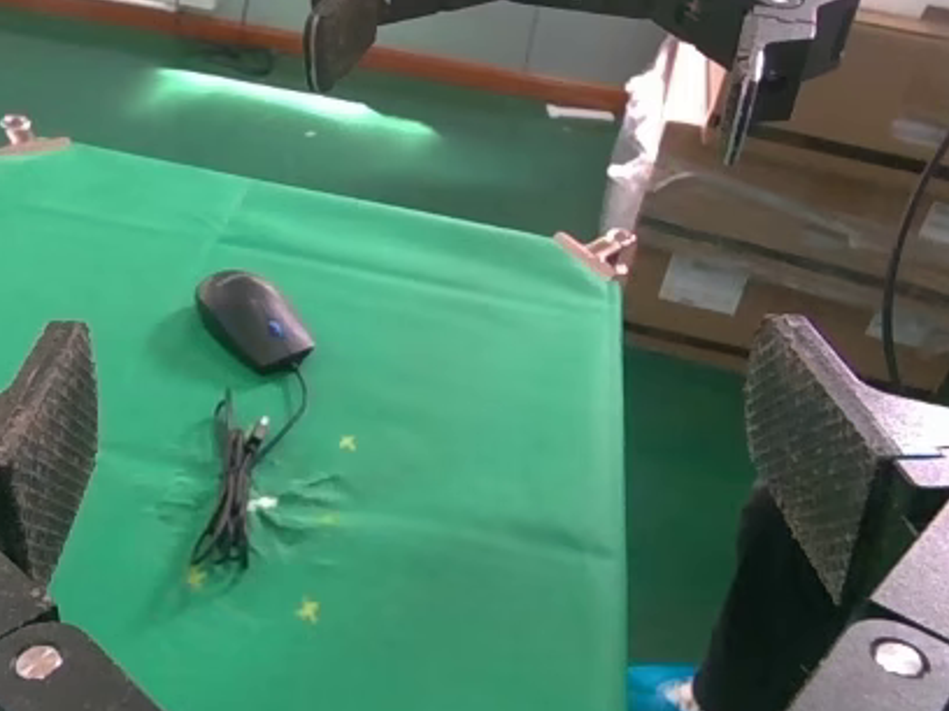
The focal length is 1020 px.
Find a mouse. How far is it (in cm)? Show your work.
Pixel: (254, 321)
Endpoints: (224, 345), (283, 296)
Span in the image = sqrt((283 - 224)^2 + (345 - 296)^2) = 77 px
Real span: about 5.9 cm
Distance = focal length * real span / span in the image = 1020 * 5.9 / 77 = 78.2 cm
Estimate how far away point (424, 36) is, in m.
2.958
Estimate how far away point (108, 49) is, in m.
2.948
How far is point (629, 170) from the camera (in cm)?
198.4
